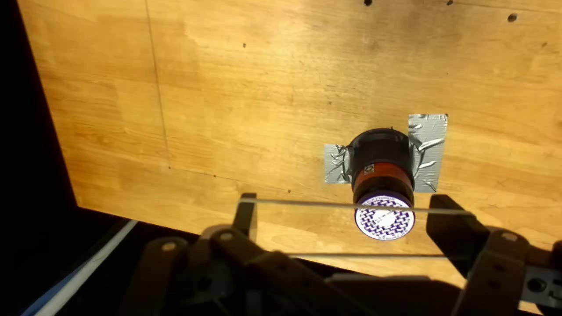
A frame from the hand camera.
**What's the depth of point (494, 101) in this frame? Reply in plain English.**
Approximately 40 cm.

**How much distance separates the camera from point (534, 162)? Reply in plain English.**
I'd estimate 43 cm.

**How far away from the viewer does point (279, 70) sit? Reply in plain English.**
It's about 45 cm away.

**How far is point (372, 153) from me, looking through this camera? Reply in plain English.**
Maybe 42 cm.

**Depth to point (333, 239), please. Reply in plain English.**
I'd estimate 57 cm.

